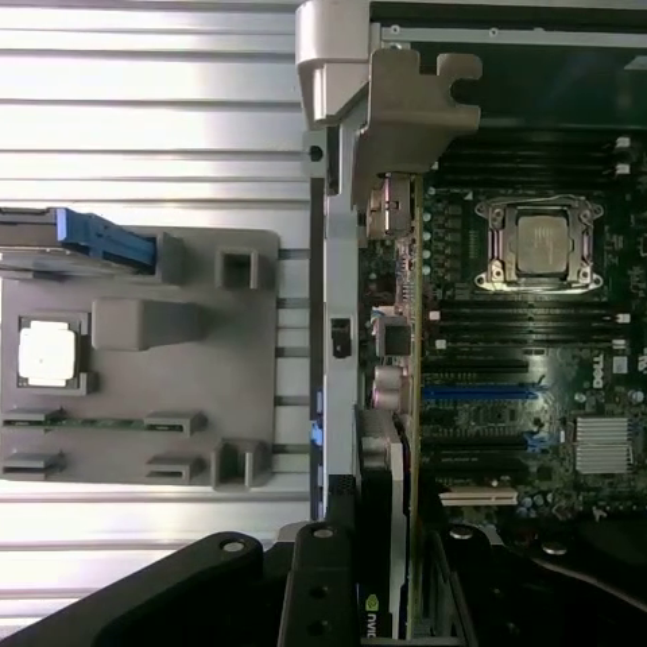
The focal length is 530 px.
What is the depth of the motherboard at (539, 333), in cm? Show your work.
True span ≈ 29.8 cm
Endpoints: (537, 141), (541, 516)
Span in the image = √((541 - 537)² + (516 - 141)²) = 375 px
Distance = focal length × true span / span in the image = 530 × 29.8 / 375 = 42.1 cm
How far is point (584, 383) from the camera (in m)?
0.423
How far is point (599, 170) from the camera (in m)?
0.414
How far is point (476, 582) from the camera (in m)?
0.088
